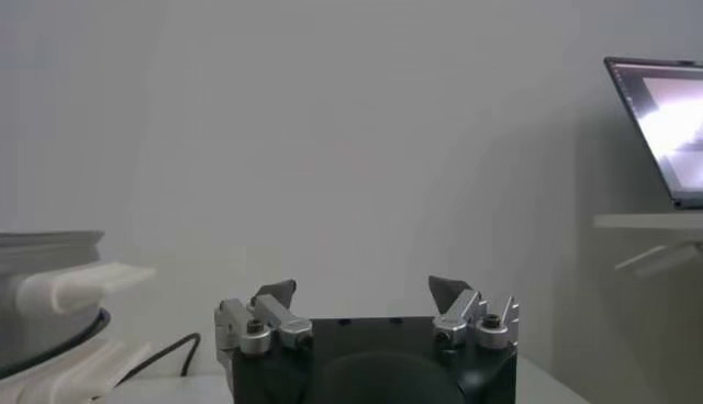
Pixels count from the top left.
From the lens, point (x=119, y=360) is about 0.234 metres away.
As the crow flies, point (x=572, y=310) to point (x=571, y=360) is 0.081 metres.
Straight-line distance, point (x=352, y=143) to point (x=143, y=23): 0.348 metres.
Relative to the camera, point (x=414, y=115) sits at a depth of 0.555 metres.
